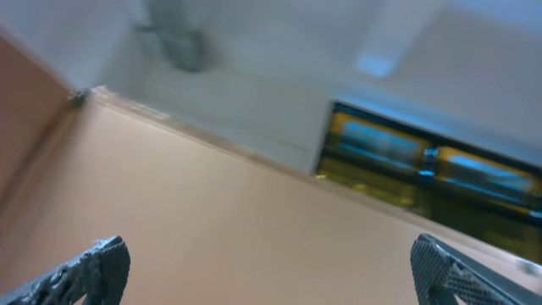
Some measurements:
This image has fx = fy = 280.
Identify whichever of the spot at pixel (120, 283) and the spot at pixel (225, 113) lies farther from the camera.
the spot at pixel (225, 113)

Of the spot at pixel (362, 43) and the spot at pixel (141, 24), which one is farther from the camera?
the spot at pixel (141, 24)

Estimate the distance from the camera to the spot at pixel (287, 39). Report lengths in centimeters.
251 cm

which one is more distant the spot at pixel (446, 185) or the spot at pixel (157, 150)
the spot at pixel (446, 185)

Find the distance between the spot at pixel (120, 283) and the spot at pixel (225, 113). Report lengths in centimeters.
277 cm

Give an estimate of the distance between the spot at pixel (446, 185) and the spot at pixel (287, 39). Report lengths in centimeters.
204 cm

